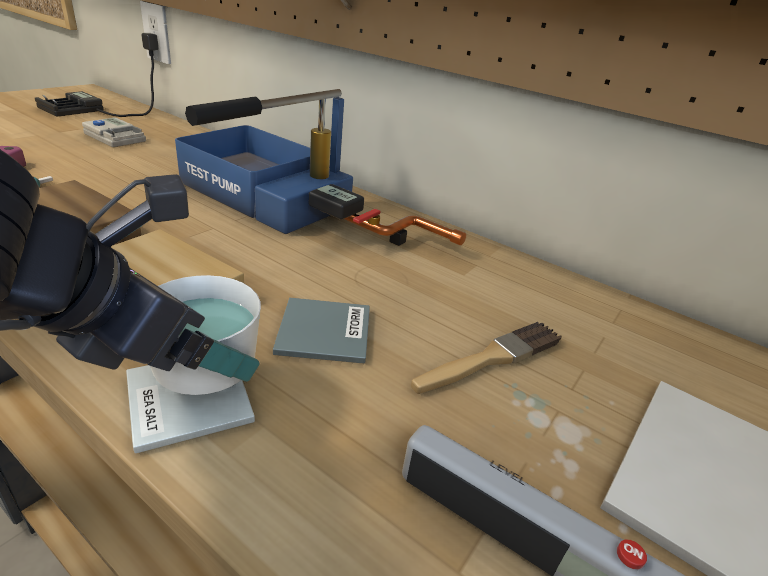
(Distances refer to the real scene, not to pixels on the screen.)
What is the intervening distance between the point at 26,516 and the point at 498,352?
48.30 inches

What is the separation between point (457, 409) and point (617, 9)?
1.664ft

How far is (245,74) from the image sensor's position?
103.2 cm

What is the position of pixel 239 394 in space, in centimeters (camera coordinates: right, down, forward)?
(-13.6, 10.1, 47.2)

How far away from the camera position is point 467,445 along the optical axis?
0.462m

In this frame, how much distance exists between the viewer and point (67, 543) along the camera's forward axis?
1.127m

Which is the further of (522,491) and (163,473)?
(163,473)

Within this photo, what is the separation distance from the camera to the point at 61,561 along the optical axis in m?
1.094

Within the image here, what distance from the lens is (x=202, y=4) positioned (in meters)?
1.006

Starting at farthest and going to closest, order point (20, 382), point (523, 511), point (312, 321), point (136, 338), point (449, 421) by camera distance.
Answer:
1. point (20, 382)
2. point (312, 321)
3. point (449, 421)
4. point (523, 511)
5. point (136, 338)

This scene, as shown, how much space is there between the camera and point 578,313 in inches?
26.47

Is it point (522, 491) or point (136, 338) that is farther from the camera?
point (522, 491)

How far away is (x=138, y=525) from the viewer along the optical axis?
0.804 meters

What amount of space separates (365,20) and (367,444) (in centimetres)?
67.0

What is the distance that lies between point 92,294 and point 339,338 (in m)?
0.285

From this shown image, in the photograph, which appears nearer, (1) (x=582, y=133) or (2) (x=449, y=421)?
(2) (x=449, y=421)

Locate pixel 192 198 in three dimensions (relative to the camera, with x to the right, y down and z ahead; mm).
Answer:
(-322, -151, 843)

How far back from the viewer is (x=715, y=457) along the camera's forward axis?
1.532 ft

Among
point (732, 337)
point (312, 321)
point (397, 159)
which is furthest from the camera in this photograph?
point (397, 159)

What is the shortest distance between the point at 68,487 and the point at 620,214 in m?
0.980

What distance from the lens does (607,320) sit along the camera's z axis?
666mm

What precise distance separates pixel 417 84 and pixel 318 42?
0.720 feet

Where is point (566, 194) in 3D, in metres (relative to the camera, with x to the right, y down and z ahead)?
(0.267, -0.137, 0.734)
